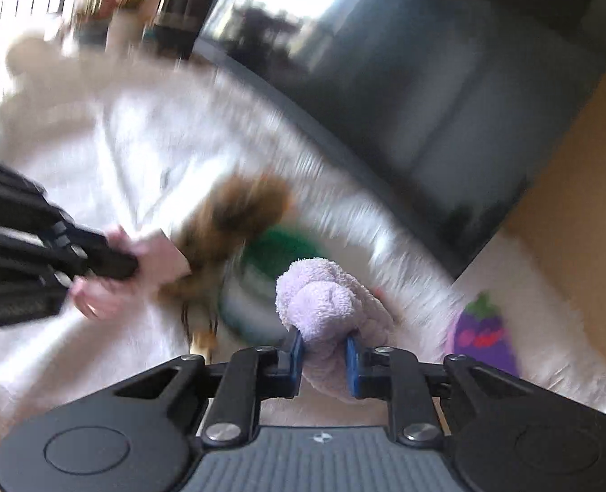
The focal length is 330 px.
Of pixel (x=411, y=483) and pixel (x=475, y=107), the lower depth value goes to pixel (x=411, y=483).
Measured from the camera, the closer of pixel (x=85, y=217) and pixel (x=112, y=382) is pixel (x=112, y=382).
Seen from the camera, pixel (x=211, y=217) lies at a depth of 22 centimetres.
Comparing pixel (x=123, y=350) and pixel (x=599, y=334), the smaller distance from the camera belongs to pixel (x=123, y=350).
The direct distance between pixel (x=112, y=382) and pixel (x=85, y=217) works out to 17 centimetres.
